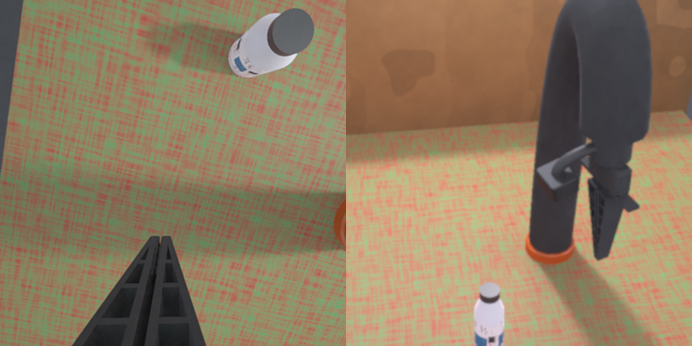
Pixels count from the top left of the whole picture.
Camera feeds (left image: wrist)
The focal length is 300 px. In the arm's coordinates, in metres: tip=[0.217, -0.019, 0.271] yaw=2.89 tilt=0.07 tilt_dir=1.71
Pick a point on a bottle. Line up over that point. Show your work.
Bottle: pixel (271, 43)
Spot straight below the gripper: (167, 160)
Error right in the picture ≈ 0.081 m
Error up in the picture ≈ 0.112 m
Picture right, in the arm's axes = (cos(yaw), sin(yaw)) = (cos(2.89), sin(2.89)) = (-0.969, 0.249)
Picture up, in the arm's axes = (-sin(yaw), cos(yaw)) = (-0.249, -0.969)
Move = error right · picture right + error up · picture up = 0.081 · (-0.969, 0.249) + 0.112 · (-0.249, -0.969) = (-0.106, -0.088) m
New position = tip + move = (0.217, -0.019) + (-0.106, -0.088) = (0.111, -0.107) m
Length of the move = √((-0.106)² + (-0.088)²) = 0.138 m
Lined up before moving (within 0.02 m)? 0.138 ≥ 0.02, so no
